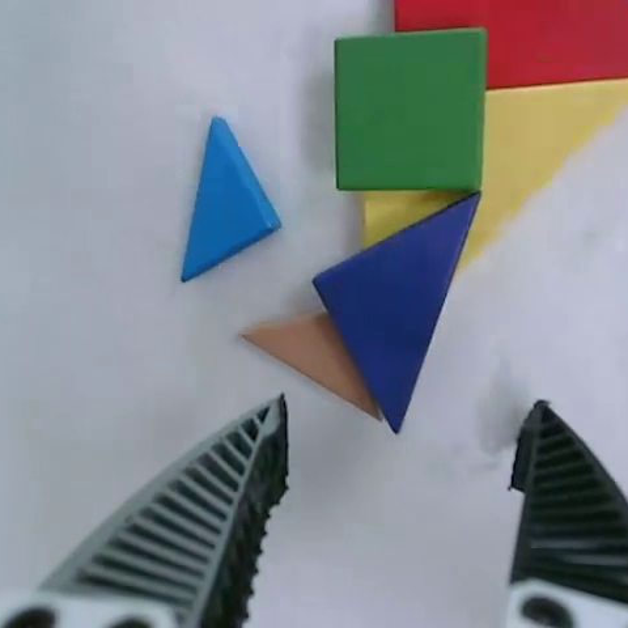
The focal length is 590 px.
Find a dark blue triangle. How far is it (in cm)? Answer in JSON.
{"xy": [401, 295], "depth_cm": 15.2}
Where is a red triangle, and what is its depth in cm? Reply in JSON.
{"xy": [538, 39], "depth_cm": 13.7}
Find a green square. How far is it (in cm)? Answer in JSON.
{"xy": [412, 110], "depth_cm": 13.7}
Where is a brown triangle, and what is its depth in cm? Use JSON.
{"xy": [297, 351], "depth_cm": 17.1}
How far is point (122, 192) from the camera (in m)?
0.18
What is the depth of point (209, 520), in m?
0.09
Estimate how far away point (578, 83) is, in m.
0.14
